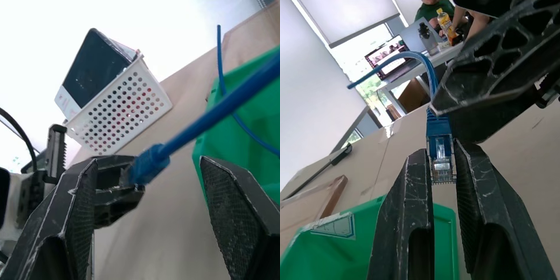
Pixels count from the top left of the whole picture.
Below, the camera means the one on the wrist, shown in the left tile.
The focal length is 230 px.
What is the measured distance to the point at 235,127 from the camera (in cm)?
24.7

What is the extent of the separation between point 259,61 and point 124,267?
28.6 centimetres

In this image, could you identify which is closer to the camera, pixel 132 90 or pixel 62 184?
pixel 62 184

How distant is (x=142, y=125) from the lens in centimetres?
52.9

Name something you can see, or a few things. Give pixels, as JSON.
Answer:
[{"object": "cable", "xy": [222, 107]}]

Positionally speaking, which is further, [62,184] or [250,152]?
[250,152]

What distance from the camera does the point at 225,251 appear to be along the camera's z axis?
0.080 meters

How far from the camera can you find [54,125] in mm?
190

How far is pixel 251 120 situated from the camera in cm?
28.8

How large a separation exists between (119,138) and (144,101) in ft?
0.356

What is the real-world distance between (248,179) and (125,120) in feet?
1.494

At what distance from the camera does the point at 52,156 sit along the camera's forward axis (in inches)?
6.97

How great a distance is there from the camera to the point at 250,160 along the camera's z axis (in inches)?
9.58

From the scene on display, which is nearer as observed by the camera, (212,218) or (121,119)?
(212,218)

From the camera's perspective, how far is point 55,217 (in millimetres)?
62

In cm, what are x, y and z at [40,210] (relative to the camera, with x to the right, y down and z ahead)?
(-2.9, 2.1, 6.5)

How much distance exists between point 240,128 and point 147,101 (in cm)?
27.7

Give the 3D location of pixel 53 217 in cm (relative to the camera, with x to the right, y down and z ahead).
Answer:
(-2.4, 2.1, 6.2)
